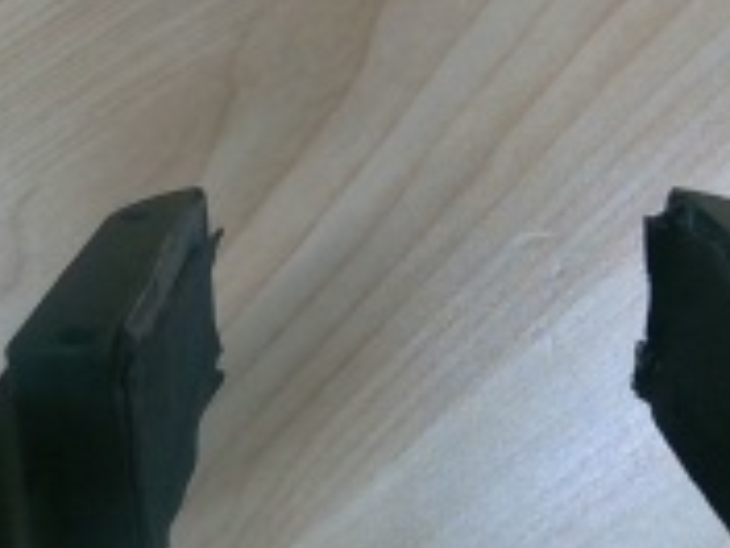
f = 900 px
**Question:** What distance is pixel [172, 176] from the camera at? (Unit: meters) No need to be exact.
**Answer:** 0.18 meters

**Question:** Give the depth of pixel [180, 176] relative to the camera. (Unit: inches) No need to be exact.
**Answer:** 7 inches

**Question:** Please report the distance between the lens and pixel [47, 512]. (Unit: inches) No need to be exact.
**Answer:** 3 inches

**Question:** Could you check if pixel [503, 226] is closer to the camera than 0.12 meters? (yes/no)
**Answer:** no

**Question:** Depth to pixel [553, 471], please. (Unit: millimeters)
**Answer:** 178 millimeters

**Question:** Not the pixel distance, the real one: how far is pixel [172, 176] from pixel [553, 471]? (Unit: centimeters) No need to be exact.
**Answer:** 10 centimeters

